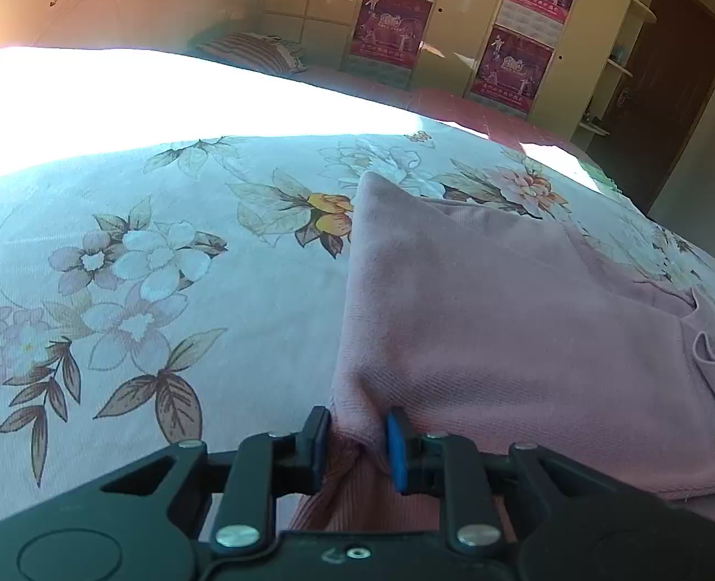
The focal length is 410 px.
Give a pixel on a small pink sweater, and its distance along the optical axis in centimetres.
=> <507, 323>, 20.7 cm
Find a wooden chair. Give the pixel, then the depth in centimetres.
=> no wooden chair visible
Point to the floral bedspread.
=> <122, 256>
